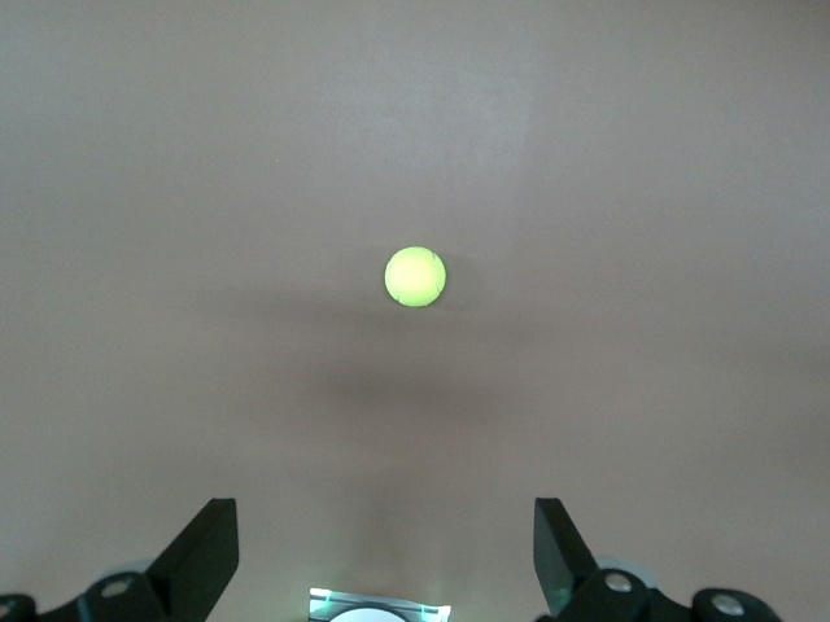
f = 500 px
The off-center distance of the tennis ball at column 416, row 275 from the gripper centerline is 0.8 cm to the right.
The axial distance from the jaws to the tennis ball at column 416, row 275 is 36.0 cm.
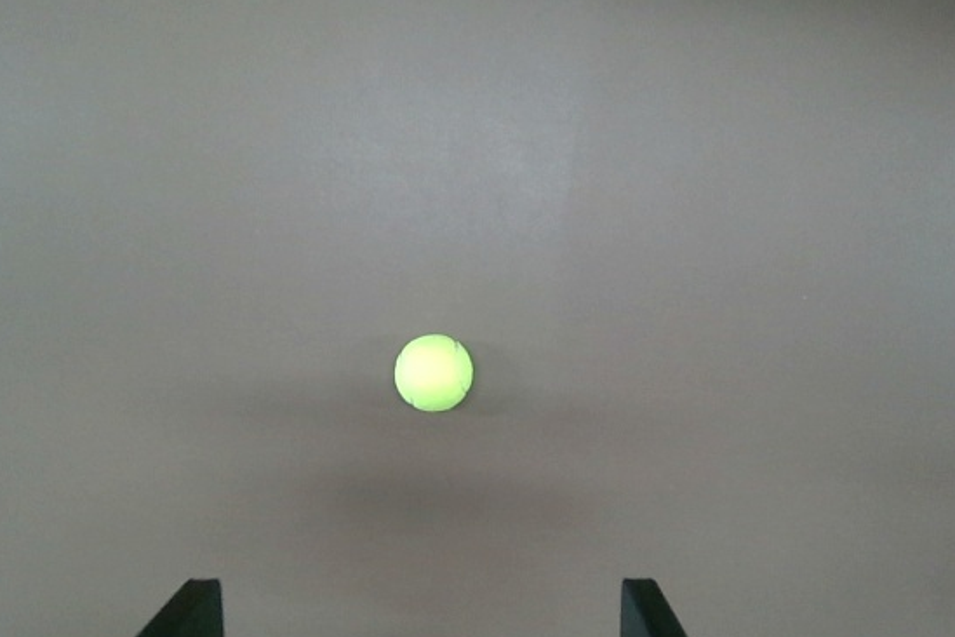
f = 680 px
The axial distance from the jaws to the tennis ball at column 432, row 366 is 38.0 cm.
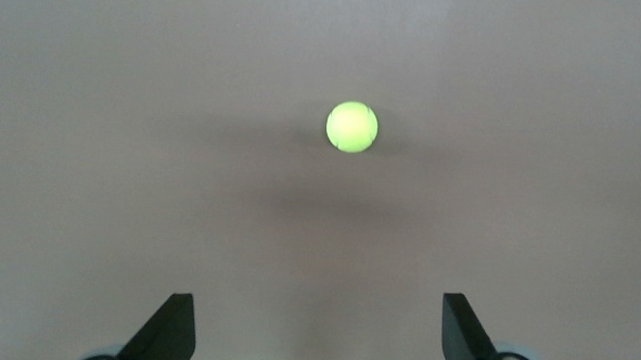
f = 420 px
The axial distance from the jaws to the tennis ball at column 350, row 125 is 35.4 cm.
